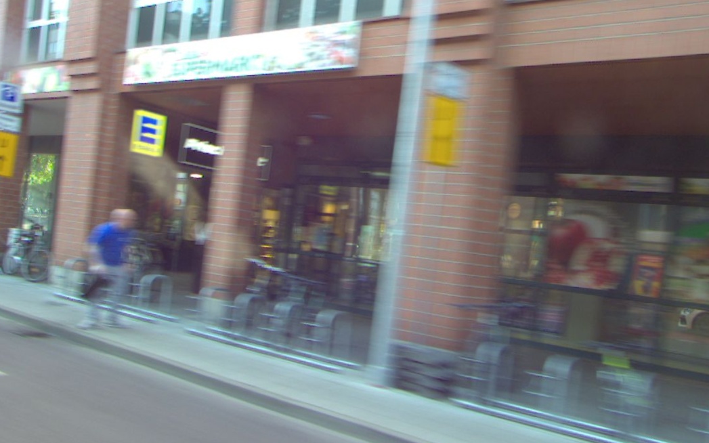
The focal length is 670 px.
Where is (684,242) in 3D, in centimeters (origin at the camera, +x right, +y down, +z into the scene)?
(496, 33, 1043)

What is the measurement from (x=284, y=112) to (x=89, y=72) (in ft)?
12.0

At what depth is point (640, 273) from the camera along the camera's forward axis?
13315 millimetres

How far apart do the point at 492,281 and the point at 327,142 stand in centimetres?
701

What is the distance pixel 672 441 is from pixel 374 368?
340cm

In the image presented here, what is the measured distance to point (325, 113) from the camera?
11800 mm

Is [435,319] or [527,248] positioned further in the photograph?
[527,248]

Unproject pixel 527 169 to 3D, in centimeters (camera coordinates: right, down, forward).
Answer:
(295, -86, 1176)

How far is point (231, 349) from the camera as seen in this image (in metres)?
8.62

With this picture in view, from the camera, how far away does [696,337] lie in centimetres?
1265

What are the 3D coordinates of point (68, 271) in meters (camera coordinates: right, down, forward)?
(-4.85, 0.81, 11.01)

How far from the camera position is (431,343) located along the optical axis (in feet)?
26.0

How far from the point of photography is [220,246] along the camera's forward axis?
33.9 ft

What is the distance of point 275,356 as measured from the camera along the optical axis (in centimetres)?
840

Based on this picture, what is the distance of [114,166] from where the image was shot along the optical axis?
40.2 feet

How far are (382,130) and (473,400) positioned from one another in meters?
6.50

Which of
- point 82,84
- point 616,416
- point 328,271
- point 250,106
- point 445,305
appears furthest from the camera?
point 328,271

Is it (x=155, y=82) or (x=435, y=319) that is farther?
(x=155, y=82)

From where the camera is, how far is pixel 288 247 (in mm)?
14641

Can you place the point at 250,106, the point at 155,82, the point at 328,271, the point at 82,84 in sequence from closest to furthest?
1. the point at 250,106
2. the point at 155,82
3. the point at 82,84
4. the point at 328,271

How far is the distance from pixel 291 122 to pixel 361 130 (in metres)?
1.38

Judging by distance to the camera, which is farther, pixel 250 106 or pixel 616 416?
pixel 250 106

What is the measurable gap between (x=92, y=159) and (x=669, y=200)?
9.79 metres
